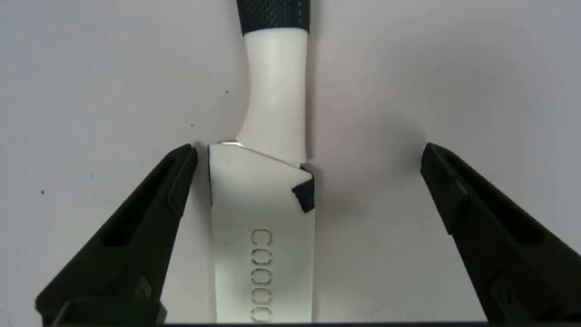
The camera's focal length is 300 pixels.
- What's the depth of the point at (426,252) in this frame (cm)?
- 14.3 centimeters.
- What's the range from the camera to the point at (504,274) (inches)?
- Close to 2.9 inches.
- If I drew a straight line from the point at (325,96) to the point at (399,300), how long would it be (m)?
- About 0.109 meters.
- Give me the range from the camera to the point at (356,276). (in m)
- 0.146 meters from the camera.
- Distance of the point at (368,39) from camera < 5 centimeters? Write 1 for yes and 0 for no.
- 0
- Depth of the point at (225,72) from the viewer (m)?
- Around 0.125 meters.
